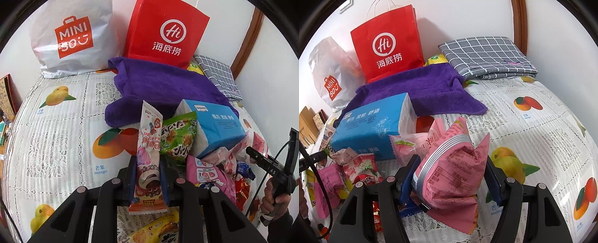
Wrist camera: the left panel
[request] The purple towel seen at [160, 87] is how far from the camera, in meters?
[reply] That's 0.277 m.
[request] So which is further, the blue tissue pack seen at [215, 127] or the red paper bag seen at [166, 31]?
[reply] the red paper bag
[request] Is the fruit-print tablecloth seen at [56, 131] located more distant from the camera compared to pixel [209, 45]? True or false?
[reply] False
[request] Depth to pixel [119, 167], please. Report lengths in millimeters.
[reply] Around 138 mm.
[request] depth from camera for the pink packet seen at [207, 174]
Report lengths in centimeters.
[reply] Roughly 12.0 cm.
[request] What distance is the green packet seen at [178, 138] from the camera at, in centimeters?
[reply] It's roughly 13.6 cm from the lens.
